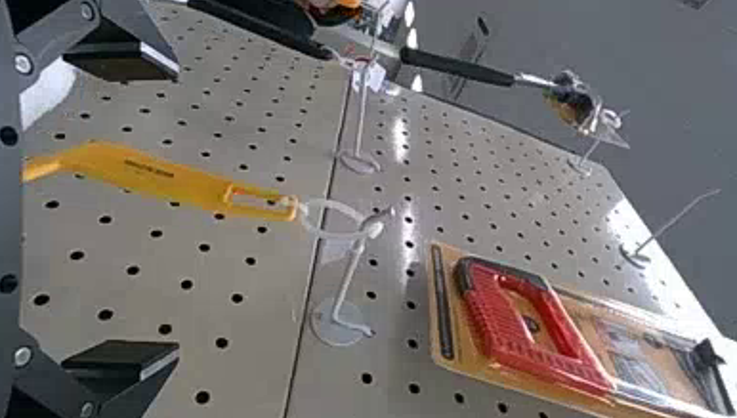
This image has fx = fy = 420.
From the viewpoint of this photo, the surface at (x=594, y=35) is 226.8 centimetres away.
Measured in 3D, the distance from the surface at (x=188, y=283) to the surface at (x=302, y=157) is 15.8 centimetres.
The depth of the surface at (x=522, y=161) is 51.9 centimetres.
